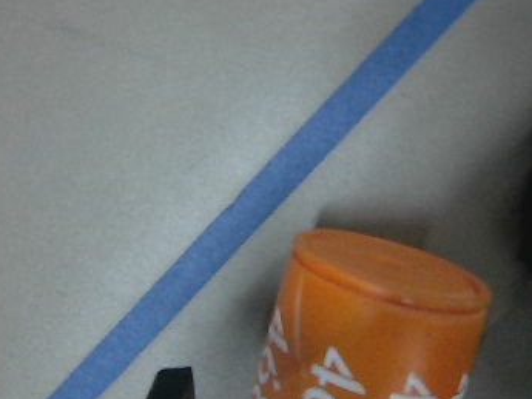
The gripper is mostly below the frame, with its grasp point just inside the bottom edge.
Query: What is the lateral distance, with direction, from the gripper tips to the printed orange cylinder @ 380,321?
Result: Right 0.2 centimeters.
Query: camera to the printed orange cylinder @ 380,321 distance pls
Result: About 14.1 centimeters.
